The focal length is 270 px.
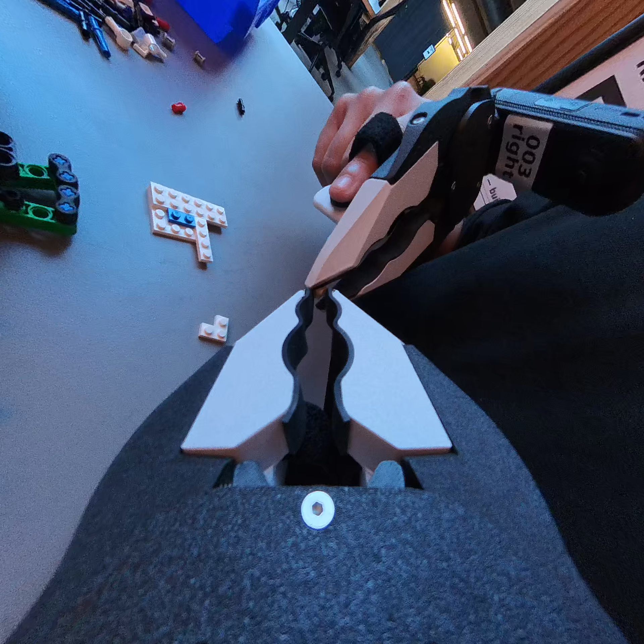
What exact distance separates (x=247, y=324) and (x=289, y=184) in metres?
0.185

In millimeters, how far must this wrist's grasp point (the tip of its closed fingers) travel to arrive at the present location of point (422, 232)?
81

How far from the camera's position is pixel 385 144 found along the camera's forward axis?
0.142m

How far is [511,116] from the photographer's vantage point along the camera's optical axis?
0.162 meters

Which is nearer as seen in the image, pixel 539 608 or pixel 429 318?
pixel 539 608

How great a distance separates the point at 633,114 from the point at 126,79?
0.295m

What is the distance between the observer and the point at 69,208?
11.5 centimetres

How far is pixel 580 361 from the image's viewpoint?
182 mm

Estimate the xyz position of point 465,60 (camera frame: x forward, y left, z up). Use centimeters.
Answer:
(62.6, -33.3, 60.7)

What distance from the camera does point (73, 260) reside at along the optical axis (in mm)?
127

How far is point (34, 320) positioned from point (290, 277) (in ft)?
0.525

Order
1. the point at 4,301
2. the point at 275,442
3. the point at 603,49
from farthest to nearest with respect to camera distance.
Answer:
the point at 603,49
the point at 4,301
the point at 275,442

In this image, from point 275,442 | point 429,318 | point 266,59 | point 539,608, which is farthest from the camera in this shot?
point 266,59

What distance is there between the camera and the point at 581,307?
188 millimetres

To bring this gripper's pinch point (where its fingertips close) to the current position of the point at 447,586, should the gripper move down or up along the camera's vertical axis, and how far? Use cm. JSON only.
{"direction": "down", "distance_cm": 5.5}

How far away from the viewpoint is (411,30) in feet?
14.549

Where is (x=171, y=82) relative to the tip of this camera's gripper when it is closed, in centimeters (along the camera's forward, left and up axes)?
(6.3, 12.0, 17.7)

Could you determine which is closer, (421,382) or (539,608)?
(539,608)

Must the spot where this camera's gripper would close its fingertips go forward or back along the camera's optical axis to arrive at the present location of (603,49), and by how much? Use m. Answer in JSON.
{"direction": "forward", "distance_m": 0.238}

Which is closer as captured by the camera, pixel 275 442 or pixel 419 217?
pixel 275 442

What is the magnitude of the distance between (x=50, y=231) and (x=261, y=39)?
1.410 feet

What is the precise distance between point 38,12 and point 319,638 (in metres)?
0.302

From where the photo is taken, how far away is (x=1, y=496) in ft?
0.294

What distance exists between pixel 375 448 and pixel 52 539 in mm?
119

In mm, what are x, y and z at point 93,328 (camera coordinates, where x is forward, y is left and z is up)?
(124, 105, -3)

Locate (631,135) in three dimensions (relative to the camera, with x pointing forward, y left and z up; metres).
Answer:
(0.120, -0.138, 0.083)

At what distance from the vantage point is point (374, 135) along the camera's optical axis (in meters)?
0.141
